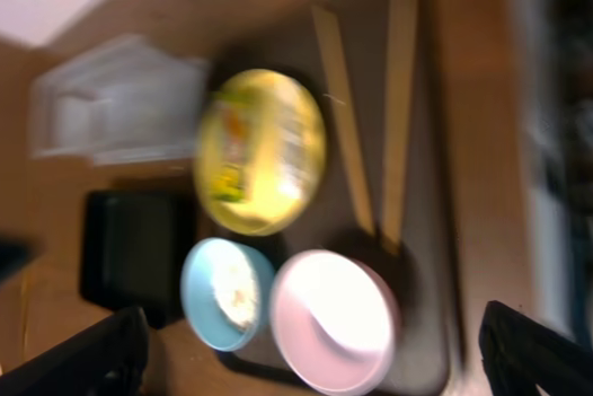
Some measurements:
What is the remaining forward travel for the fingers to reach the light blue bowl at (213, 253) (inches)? approx. 11.4 in
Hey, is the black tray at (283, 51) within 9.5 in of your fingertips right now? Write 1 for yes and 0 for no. 0
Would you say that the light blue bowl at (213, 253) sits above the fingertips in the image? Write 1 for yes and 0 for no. 1
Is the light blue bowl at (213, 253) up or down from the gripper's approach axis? down
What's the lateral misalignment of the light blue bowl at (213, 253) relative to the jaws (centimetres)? 11.0 cm to the left
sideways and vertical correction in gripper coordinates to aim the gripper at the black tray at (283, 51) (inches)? 1.1 in to the left and 2.1 in up
